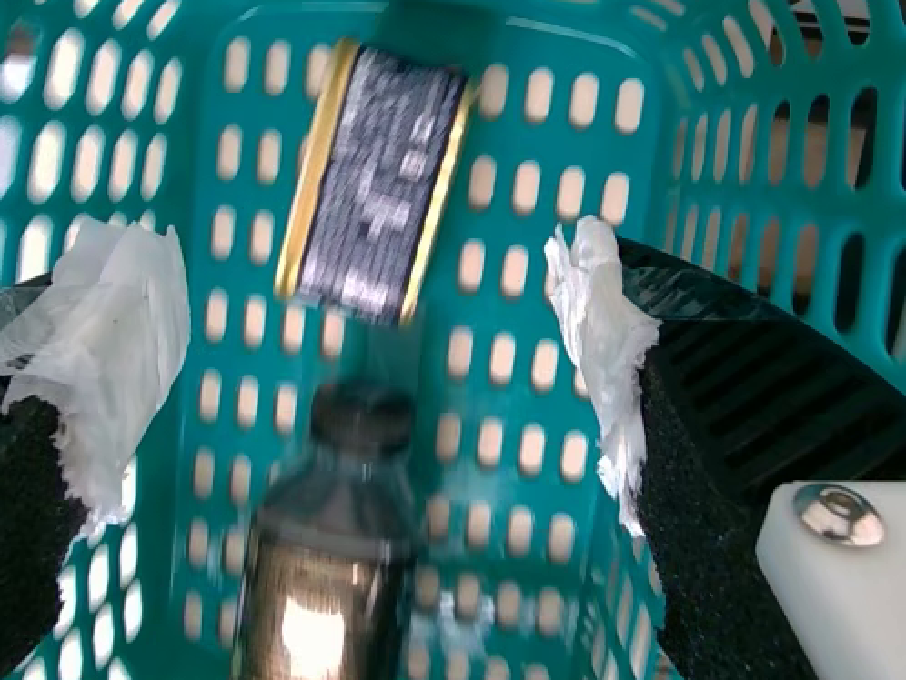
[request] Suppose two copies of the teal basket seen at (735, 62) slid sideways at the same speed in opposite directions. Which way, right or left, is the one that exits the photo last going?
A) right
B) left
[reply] B
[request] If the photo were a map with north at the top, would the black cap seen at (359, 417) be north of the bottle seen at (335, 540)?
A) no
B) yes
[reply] B
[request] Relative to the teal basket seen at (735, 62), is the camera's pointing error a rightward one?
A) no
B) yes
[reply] A
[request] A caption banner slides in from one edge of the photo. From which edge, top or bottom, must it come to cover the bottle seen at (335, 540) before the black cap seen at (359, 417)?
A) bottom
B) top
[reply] A
